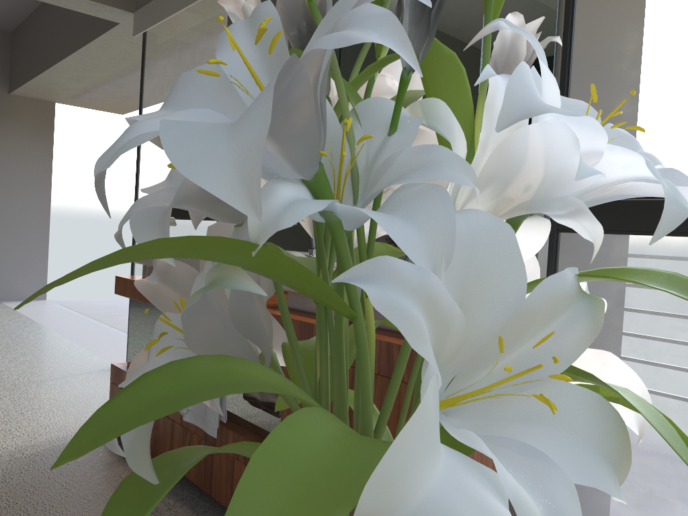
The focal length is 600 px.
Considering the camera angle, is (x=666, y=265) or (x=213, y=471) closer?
(x=213, y=471)

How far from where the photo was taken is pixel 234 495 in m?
0.25

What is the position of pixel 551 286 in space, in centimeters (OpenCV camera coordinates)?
(12, 2, 36)

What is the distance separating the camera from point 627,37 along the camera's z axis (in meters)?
5.68

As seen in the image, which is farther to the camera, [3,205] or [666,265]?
[3,205]

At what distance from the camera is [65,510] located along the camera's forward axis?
1938 mm

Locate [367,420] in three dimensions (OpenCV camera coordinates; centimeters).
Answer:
(2, 12, 41)

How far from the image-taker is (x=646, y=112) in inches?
136

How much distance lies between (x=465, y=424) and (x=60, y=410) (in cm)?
307

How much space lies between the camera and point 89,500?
6.63 feet

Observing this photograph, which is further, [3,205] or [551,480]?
[3,205]

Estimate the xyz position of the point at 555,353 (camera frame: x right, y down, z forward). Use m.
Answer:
(0.12, 0.06, 0.35)

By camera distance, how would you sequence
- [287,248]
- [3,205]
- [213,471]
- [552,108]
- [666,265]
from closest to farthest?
[552,108] < [213,471] < [287,248] < [666,265] < [3,205]

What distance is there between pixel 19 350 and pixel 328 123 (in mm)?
4563

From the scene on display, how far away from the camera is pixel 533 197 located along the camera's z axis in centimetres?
41

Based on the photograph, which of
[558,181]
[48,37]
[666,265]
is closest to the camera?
[558,181]

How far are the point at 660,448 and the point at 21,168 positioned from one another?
7380 millimetres

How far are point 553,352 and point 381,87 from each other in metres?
0.31

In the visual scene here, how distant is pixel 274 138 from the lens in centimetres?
31

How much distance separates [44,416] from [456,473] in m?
3.05

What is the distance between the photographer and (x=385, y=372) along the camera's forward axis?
4.53 ft

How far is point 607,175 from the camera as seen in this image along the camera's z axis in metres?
0.39

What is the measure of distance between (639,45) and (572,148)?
20.8 feet
